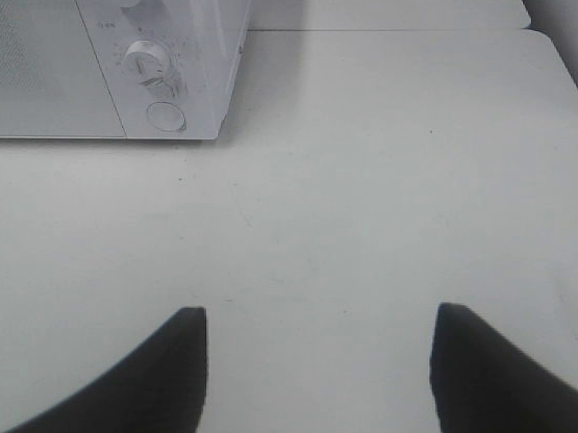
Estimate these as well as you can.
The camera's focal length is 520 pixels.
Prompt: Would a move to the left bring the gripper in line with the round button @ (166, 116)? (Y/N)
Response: Y.

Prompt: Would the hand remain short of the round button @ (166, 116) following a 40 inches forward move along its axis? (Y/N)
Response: N.

